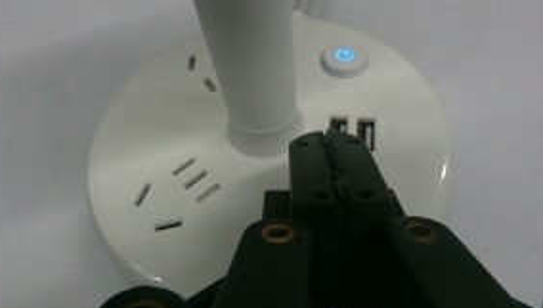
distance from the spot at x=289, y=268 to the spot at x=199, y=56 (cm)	11.0
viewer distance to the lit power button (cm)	14.3
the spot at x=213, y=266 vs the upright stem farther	spot at x=213, y=266
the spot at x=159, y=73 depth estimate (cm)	15.2
